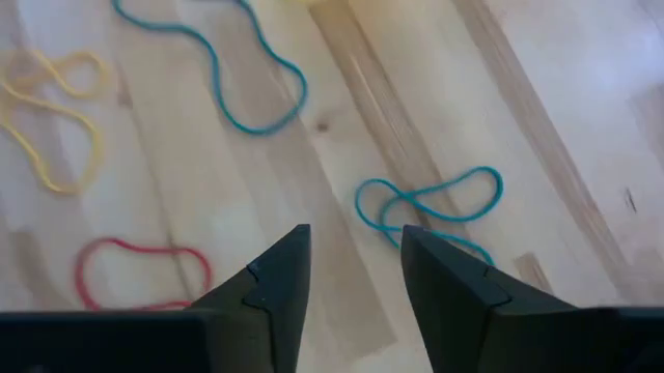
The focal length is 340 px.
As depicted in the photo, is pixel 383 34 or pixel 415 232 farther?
pixel 383 34

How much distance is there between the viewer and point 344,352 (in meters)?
0.18

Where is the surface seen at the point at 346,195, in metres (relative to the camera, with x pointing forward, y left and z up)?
(0.188, -0.008, -0.006)

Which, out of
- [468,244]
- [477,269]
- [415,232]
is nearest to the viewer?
[477,269]

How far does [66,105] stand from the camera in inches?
7.81

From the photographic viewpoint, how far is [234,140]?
193 mm

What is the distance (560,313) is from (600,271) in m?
0.18

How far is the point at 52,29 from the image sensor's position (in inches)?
8.06

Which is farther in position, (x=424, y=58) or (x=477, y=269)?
(x=424, y=58)

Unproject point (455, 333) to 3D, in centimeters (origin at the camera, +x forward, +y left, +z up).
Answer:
(7.2, -2.7, -3.2)

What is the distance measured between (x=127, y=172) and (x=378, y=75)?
15.5 centimetres

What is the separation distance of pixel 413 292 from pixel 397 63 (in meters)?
0.14

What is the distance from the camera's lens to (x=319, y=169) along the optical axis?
0.19 m

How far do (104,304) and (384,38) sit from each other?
0.22 m

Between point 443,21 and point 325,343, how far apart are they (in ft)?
0.64

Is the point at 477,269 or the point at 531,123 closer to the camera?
the point at 477,269

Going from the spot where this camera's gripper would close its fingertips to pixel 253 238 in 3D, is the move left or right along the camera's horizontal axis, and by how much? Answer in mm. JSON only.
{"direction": "left", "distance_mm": 53}

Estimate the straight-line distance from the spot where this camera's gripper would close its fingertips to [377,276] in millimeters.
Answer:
80

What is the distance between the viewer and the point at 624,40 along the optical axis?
0.20 m

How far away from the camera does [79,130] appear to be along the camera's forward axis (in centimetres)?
19.6

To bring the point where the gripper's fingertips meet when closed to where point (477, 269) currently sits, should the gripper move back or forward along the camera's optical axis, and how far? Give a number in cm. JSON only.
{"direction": "back", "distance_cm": 3.5}

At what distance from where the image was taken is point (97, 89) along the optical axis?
199 mm

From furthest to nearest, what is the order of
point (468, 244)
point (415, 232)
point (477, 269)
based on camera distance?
1. point (468, 244)
2. point (415, 232)
3. point (477, 269)

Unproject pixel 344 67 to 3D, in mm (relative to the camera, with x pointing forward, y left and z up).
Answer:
(197, -8, 68)

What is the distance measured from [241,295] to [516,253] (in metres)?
0.17

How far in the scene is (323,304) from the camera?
18.0 cm

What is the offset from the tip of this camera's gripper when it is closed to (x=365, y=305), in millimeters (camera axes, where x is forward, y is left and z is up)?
(70, -8, -46)
